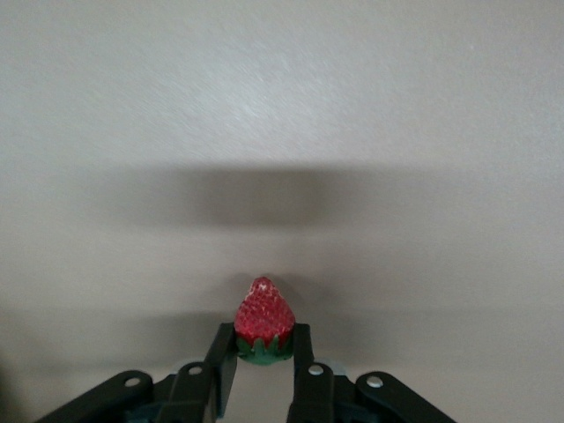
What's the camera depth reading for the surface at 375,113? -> About 0.151 m
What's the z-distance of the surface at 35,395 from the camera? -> About 0.176 m
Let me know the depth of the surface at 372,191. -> About 0.158 m
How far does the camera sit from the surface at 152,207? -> About 0.158 m
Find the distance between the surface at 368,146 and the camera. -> About 0.154 m
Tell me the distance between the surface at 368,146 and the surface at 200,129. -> About 0.076 m
